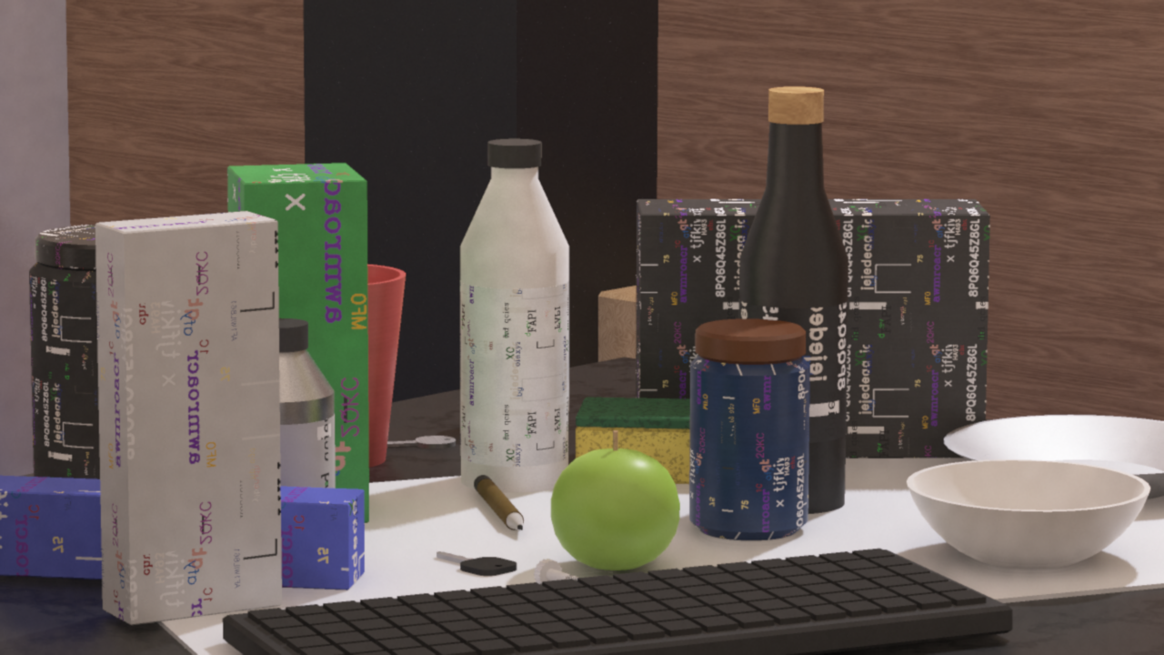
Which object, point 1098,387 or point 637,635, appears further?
point 1098,387

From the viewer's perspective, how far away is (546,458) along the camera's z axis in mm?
2181

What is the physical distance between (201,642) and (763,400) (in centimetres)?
35.7

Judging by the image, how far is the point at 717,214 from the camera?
2.24m

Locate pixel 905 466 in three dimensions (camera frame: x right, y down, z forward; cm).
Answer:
(18.8, 8.1, 225.1)

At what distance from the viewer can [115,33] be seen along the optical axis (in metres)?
5.92

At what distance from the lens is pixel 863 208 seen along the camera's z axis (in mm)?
2267

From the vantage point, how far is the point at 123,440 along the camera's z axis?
1870mm

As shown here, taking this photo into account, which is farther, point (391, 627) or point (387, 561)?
point (387, 561)

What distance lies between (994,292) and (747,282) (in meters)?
2.85

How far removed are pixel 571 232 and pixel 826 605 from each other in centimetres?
199.3

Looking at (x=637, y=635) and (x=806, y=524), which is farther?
(x=806, y=524)

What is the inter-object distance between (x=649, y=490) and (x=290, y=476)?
191mm

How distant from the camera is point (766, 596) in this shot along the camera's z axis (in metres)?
1.87

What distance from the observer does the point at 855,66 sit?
5028 mm

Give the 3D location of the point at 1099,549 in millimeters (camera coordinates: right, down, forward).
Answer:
(268, 115, 2002)

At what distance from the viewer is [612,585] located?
1895 millimetres
